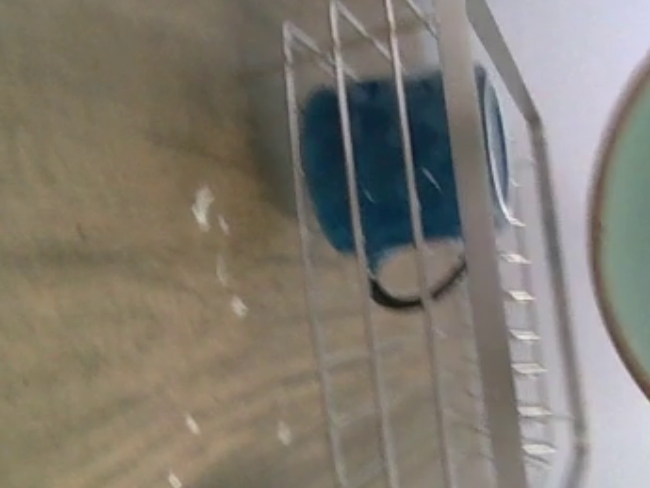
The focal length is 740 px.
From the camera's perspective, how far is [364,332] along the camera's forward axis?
47.2cm

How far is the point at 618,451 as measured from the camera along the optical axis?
773 mm

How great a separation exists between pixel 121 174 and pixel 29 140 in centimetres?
4.2

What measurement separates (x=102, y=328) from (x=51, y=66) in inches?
3.22

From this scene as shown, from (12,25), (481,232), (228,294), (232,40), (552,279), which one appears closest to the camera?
(12,25)

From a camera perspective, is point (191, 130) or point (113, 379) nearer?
point (113, 379)

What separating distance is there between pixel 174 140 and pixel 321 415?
0.168 meters

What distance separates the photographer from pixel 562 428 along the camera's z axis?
27.69 inches

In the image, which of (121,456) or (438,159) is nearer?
(121,456)

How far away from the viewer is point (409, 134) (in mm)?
328

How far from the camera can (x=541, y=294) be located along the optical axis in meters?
0.715

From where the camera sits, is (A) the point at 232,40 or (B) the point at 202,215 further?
(A) the point at 232,40

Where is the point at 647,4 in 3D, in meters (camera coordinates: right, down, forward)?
(0.335, -0.250, 0.741)

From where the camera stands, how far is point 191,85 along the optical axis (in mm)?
319

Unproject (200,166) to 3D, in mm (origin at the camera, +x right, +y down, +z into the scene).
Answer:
(-50, -31, 315)

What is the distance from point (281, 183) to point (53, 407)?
0.195 meters

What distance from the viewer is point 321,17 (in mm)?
486

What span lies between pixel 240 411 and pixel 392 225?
0.363ft

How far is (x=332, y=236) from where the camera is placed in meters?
0.358

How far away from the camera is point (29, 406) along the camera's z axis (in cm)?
20.9

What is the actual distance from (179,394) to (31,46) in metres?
0.125

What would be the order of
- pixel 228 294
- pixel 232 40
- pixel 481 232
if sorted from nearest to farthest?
1. pixel 481 232
2. pixel 228 294
3. pixel 232 40

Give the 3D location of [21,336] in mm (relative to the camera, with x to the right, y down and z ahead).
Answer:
(-81, 25, 212)
